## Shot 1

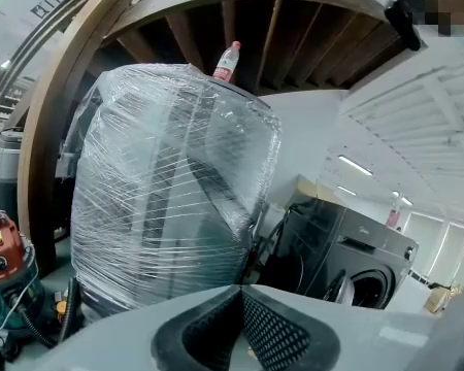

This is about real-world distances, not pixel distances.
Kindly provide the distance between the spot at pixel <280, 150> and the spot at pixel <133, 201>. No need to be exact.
~172 centimeters.
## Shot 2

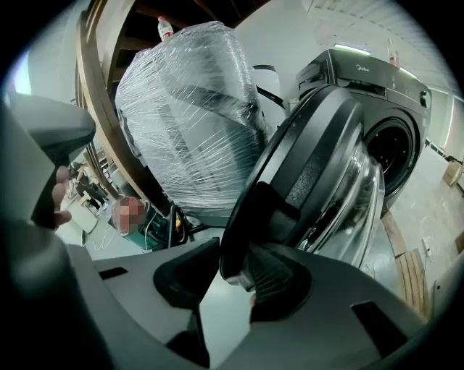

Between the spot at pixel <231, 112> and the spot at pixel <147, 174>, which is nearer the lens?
The spot at pixel <231, 112>.
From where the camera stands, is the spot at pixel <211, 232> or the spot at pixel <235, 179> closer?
The spot at pixel <235, 179>.
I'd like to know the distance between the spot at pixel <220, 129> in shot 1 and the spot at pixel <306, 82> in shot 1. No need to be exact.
~193 centimeters.
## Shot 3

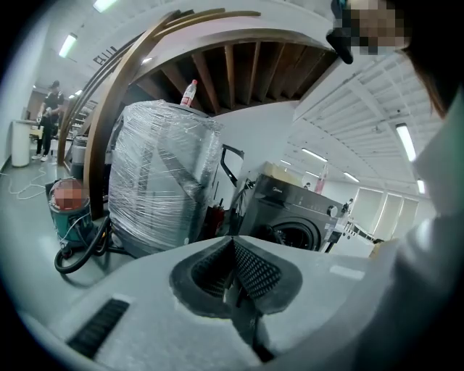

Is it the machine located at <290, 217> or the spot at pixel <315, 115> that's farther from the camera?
The spot at pixel <315, 115>.
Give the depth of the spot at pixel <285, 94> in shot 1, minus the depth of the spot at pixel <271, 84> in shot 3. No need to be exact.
46 centimeters.
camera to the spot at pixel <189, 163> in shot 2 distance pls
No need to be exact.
~44 centimeters.
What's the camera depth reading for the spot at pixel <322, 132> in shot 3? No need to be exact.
~238 centimeters.
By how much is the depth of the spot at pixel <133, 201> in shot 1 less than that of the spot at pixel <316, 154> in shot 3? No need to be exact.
305 centimeters.
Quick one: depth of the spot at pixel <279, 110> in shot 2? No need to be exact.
~92 centimeters.
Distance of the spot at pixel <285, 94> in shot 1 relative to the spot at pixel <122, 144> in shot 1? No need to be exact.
~192 centimeters.
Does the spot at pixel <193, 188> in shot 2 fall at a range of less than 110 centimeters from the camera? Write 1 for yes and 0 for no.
1
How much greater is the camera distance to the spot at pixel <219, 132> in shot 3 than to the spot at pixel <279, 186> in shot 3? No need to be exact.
~11 centimeters.
